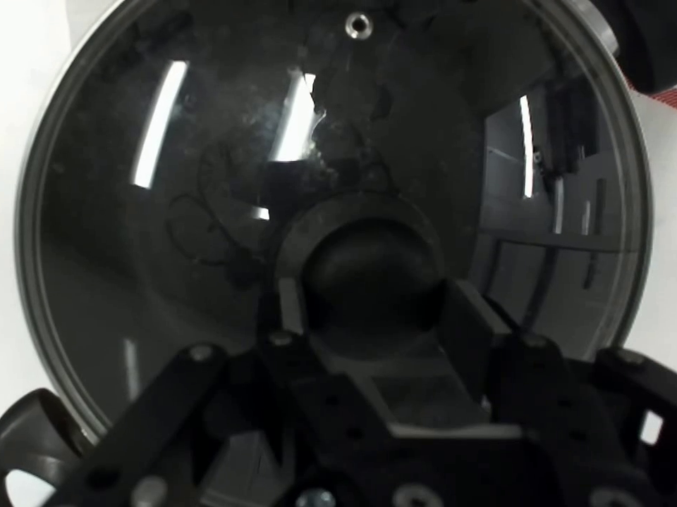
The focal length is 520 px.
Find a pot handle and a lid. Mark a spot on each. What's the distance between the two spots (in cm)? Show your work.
Pot handle: pixel (35, 444), depth ≈ 22.7 cm
Lid: pixel (355, 150), depth ≈ 20.5 cm
Difference in the image plane ≈ 18.5 cm
Depth difference = 22.7 − 20.5 = 2.2 cm
Total distance = √(difference in the image plane² + depth difference²) = √(18.5² + 2.2²) = 18.6 cm
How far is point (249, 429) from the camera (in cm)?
11.9
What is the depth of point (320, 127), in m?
0.203
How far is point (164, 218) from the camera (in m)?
0.212
